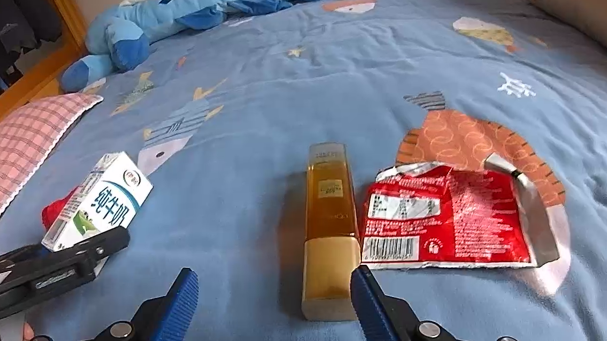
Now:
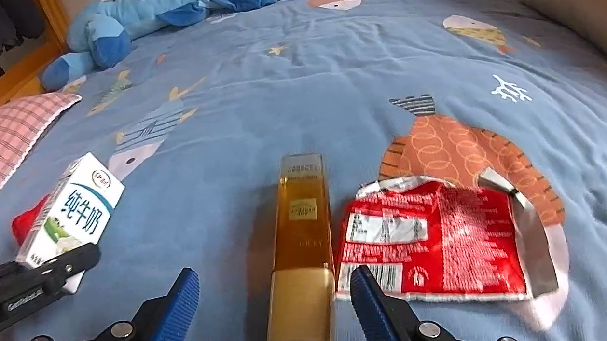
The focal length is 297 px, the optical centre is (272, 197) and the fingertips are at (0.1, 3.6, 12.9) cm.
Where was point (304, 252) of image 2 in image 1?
[333, 224]
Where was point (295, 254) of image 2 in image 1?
[325, 226]
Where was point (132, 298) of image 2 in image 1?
[158, 284]
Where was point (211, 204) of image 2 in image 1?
[240, 192]
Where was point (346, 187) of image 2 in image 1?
[367, 173]
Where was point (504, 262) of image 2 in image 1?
[509, 234]
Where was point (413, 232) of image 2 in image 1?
[428, 209]
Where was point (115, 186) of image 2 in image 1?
[144, 185]
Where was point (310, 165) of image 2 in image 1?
[335, 152]
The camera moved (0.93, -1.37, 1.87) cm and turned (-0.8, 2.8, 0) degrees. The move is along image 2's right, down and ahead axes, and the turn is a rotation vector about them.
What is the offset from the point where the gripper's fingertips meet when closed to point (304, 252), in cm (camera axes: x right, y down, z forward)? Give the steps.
In image 1: (333, 224)
Lens distortion: small
With the camera's turn undone = (333, 224) rotated by (0.8, -2.8, 0) degrees = (318, 220)
Shift in y = 220 - 252 = -32 px
Pixels from centre = 220 - 197 = 23 px
Depth = (focal length · move down - pixels from centre · move ahead) / shift = (297 · (-1.37) - 23 · 1.87) / (-32) = (-406.89 - 43.01) / (-32) = -449.9 / (-32) = 14.1 cm
Right of the camera = (x - centre x) · depth / focal length = (304 - 272) · 14.1 / 297 = 1.5 cm
Down from the camera = (y - centre y) · depth / focal length = (252 - 197) · 14.1 / 297 = 2.6 cm
From the fingertips = (right, down, depth) - fingertips = (1.5, 2.6, 14.1) - (0.1, 3.6, 12.9) = (1.4, -1.0, 1.2) cm
Between the fingers? maybe
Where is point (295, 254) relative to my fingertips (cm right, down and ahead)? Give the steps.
In image 1: (325, 226)
Lens distortion: small
With the camera's turn undone = (325, 226) rotated by (0.8, -2.8, 0) degrees = (310, 222)
Shift in y = 222 - 254 = -32 px
Pixels from centre = 222 - 197 = 25 px
Depth = (focal length · move down - pixels from centre · move ahead) / shift = (297 · (-1.37) - 25 · 1.87) / (-32) = (-406.89 - 46.75) / (-32) = -453.64 / (-32) = 14.2 cm
Right of the camera = (x - centre x) · depth / focal length = (295 - 272) · 14.2 / 297 = 1.1 cm
Down from the camera = (y - centre y) · depth / focal length = (254 - 197) · 14.2 / 297 = 2.7 cm
From the fingertips = (right, down, depth) - fingertips = (1.1, 2.7, 14.2) - (0.1, 3.6, 12.9) = (1.0, -0.9, 1.3) cm
Between the fingers? maybe
